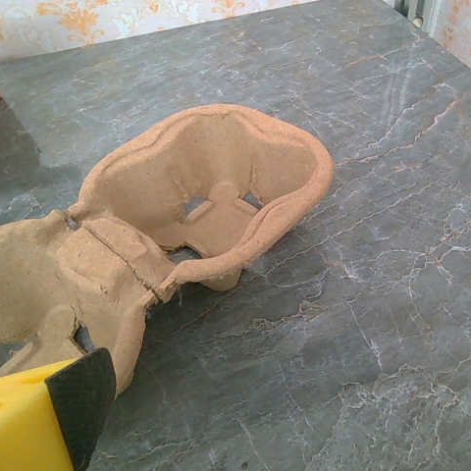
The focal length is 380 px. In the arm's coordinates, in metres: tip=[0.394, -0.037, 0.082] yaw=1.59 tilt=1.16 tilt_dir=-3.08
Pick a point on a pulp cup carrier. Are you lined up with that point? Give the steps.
Pulp cup carrier: at (196, 201)
Going straight down, the gripper lands at: (308, 440)
Error right in the picture: about -0.065 m
Error up in the picture: about 0.129 m
Picture right, in the arm's axes = (cos(yaw), sin(yaw)) = (cos(1.59), sin(1.59)) = (-0.019, 1.000)
Picture up, in the arm's axes = (-sin(yaw), cos(yaw)) = (-1.000, -0.019)
Move = error right * picture right + error up * picture up = -0.065 * (-0.019, 1.000) + 0.129 * (-1.000, -0.019) = (-0.128, -0.067) m
Goal = tip + move = (0.394, -0.037) + (-0.128, -0.067) = (0.266, -0.104) m
Length of the move = sqrt((-0.128)^2 + (-0.067)^2) = 0.144 m
Lined up (within 0.02 m)? 0.144 >= 0.02, so no
